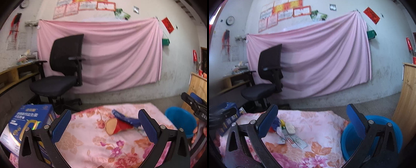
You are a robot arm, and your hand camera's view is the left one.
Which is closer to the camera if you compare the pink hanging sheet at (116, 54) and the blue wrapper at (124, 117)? the blue wrapper
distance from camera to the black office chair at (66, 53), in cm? 76.4cm
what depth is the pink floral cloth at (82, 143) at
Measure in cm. 16.1cm
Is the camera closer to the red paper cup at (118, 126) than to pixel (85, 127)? yes
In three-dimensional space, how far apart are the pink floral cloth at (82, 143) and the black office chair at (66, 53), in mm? 870mm
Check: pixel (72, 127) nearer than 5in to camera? no
